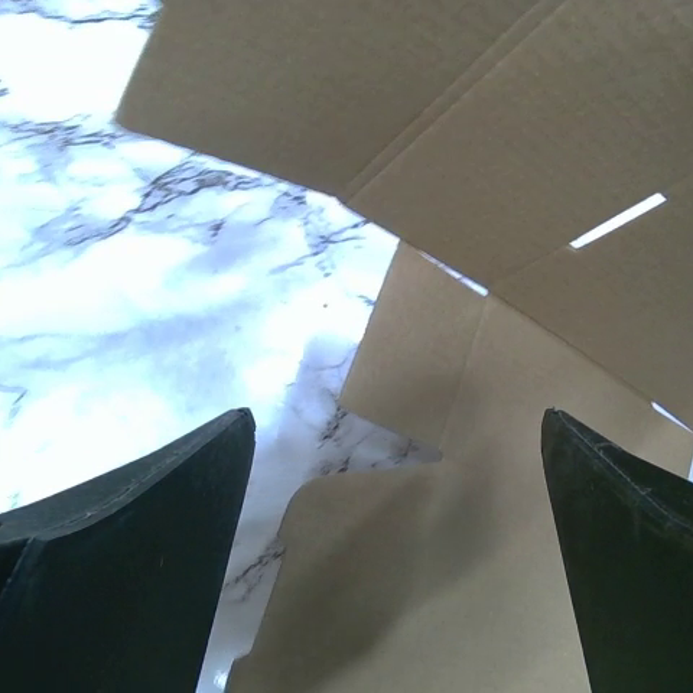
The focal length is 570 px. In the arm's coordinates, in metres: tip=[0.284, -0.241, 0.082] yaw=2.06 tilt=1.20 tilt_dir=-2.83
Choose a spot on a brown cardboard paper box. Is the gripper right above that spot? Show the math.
Brown cardboard paper box: at (491, 129)
Going straight down, the gripper lands at: (327, 452)
Error right in the image ≈ 0.007 m
Error up in the image ≈ 0.065 m
Image right, in the arm's axes = (cos(yaw), sin(yaw)) = (cos(2.06), sin(2.06)) = (-0.470, 0.883)
Image up, in the arm's axes = (-sin(yaw), cos(yaw)) = (-0.883, -0.470)
Move = error right * image right + error up * image up = 0.007 * (-0.470, 0.883) + 0.065 * (-0.883, -0.470) = (-0.061, -0.024) m
Target = tip + move = (0.284, -0.241) + (-0.061, -0.024) = (0.223, -0.265) m
Distance to move = sqrt((-0.061)^2 + (-0.024)^2) = 0.066 m
Lined up (within 0.02 m)? 0.066 >= 0.02, so no
